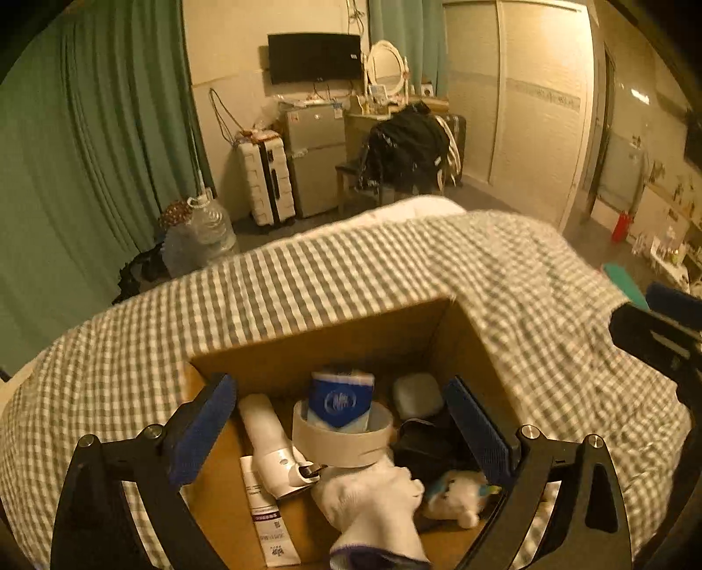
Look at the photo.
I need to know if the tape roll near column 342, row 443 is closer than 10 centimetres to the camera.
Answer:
no
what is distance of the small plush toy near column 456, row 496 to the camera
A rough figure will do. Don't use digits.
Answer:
fifteen centimetres
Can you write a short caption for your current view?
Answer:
Open box of small items on a checked bedspread
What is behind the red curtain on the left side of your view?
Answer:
The curtain on the left is green, not red, and what's behind it can't be seen.
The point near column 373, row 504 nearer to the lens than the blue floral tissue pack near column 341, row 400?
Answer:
yes
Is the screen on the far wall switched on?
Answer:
No, it's dark.
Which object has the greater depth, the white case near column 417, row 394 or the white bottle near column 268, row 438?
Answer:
the white case
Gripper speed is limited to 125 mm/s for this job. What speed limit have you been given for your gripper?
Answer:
125 mm/s
